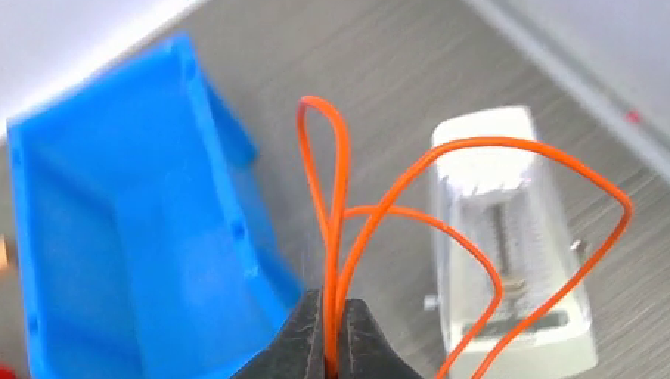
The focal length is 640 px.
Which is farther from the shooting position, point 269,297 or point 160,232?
point 160,232

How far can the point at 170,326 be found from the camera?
481mm

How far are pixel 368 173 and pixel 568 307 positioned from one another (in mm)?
206

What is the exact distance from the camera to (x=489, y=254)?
0.283 m

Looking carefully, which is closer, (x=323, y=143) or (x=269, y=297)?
(x=269, y=297)

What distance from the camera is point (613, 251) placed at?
0.412 metres

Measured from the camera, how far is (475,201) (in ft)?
0.833

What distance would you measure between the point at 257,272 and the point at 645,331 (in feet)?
0.788

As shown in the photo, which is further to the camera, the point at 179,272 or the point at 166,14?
the point at 166,14

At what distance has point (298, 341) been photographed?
0.110 metres

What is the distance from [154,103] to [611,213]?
1.113 ft

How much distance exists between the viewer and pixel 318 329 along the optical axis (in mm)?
117

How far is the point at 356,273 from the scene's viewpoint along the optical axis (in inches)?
18.09

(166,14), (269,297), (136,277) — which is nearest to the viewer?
(269,297)

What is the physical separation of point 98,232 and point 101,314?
81 millimetres

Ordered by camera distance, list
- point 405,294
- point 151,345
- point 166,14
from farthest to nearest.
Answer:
point 166,14 → point 151,345 → point 405,294

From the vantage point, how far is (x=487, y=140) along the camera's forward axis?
24.7cm

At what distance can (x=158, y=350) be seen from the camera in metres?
0.474

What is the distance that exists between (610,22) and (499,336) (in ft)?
0.855

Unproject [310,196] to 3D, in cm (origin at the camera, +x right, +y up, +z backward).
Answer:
(-1.9, -0.7, -50.2)

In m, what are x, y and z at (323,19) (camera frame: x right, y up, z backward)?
(-0.010, 0.152, -0.589)

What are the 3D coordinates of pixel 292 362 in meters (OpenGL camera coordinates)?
(-0.007, -0.027, -0.098)

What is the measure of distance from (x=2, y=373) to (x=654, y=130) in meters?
0.523
